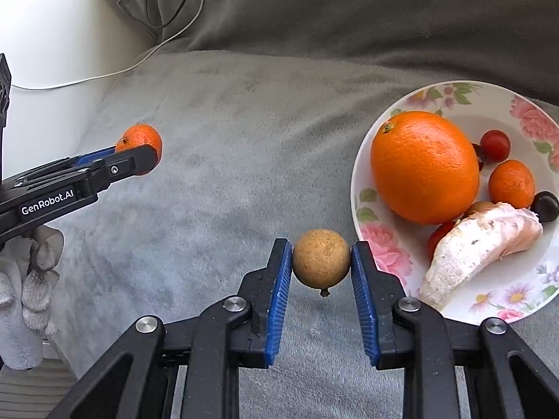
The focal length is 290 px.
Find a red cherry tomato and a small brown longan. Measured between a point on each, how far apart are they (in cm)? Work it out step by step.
Red cherry tomato: pixel (495, 144), depth: about 18.4 cm
Small brown longan: pixel (319, 253), depth: about 11.5 cm
Gap in the image plane: about 14.0 cm
Depth gap = 18.4 - 11.5 = 6.9 cm
Total distance = sqrt(gap in the image plane^2 + depth gap^2) = sqrt(14.0^2 + 6.9^2) = 15.6 cm
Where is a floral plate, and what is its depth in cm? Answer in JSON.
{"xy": [517, 285], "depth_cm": 14.4}
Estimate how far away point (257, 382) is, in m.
0.167
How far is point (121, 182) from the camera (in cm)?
28.3
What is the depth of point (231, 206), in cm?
23.7
